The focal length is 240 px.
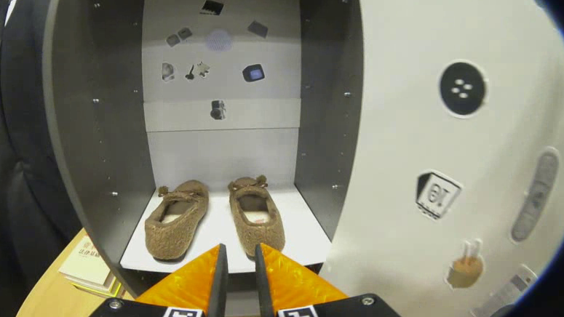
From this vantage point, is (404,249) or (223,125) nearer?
(404,249)

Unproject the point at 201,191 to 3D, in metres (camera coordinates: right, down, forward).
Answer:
(-0.147, 0.072, 0.421)

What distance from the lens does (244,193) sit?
403 millimetres

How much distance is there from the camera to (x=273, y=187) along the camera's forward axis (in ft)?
1.835

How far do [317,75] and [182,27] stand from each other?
0.996 feet

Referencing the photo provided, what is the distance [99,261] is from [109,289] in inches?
3.89

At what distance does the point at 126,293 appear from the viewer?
453mm

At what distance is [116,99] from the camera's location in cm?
30.0

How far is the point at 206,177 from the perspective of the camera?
20.84 inches

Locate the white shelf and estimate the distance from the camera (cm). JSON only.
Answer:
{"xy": [302, 237], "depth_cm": 39.1}

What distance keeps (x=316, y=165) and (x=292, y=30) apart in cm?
33.4

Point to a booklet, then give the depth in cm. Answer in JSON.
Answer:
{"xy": [87, 266], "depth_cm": 40.4}

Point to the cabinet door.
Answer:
(443,117)

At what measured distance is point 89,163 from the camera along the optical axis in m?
0.225

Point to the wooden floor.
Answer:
(51, 310)

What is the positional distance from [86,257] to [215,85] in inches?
24.76

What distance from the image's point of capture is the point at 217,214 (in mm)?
440

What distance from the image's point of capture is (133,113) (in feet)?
1.236

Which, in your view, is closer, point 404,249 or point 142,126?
point 404,249

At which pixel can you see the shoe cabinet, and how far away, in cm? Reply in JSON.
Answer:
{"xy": [94, 117], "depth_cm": 23.7}

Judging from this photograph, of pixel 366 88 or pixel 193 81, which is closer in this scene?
pixel 366 88

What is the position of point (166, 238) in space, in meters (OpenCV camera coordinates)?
(-0.147, 0.123, 0.271)
